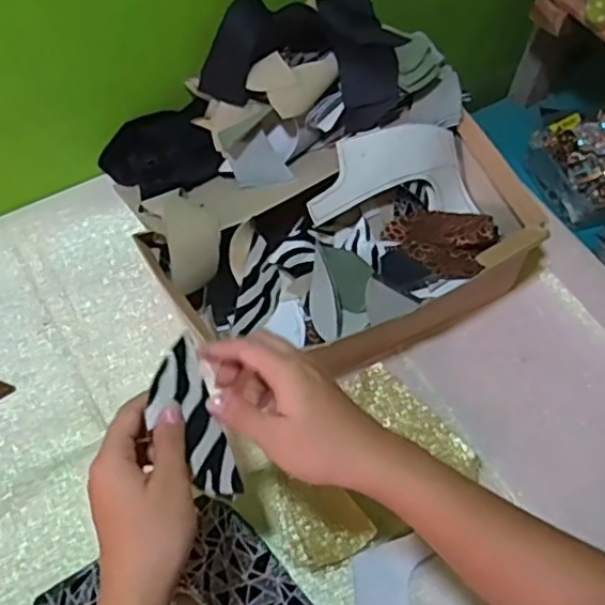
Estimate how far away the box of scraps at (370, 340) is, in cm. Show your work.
Endpoints: (195, 330), (504, 162)
Real size ~ 34.0 cm
Size in pixels = sqrt((504 - 195)**2 + (330 - 162)**2) = 352 px
Focal length ~ 690 px
Depth = focal length * real size / size in pixels = 690 * 34.0 / 352 = 66.6 cm
